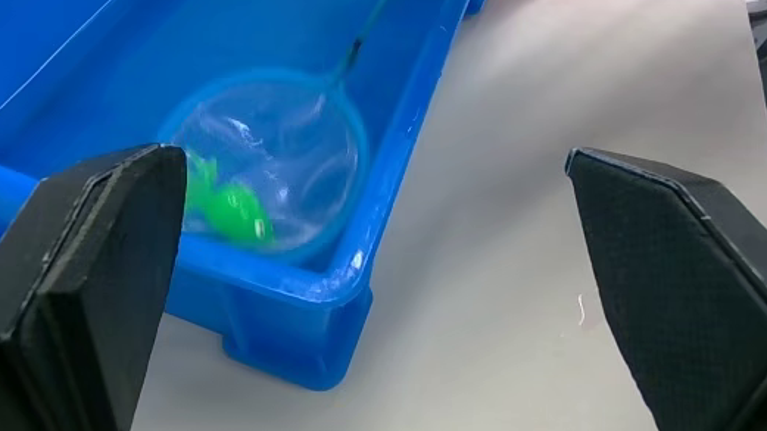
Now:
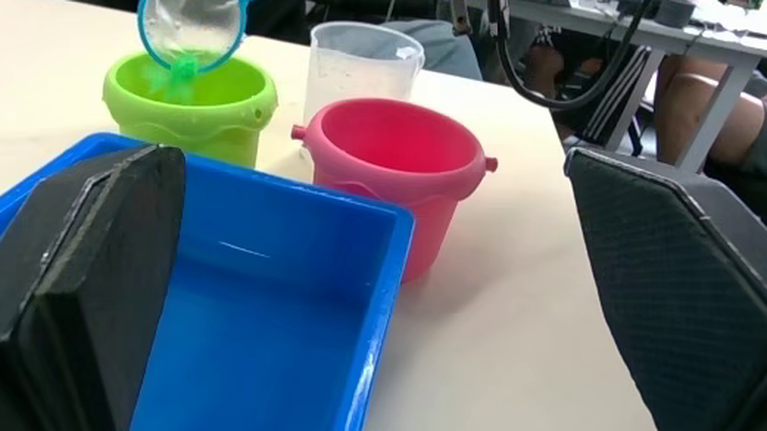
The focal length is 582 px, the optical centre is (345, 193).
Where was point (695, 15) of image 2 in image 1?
out of view
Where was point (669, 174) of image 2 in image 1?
on the gripper
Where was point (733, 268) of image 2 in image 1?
on the gripper
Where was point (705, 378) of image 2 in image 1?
on the gripper
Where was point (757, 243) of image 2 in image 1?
on the gripper
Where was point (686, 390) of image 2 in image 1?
on the gripper
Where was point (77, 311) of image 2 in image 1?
on the gripper
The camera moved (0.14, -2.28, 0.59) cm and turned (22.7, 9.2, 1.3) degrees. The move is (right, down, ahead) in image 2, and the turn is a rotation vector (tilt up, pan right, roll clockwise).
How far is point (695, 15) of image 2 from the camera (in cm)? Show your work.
In image 1: out of view, so can't triangulate
Depth ≈ 111.7 cm
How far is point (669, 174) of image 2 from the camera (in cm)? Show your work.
In image 1: it moves with the camera, so can't triangulate
Depth ≈ 7.7 cm
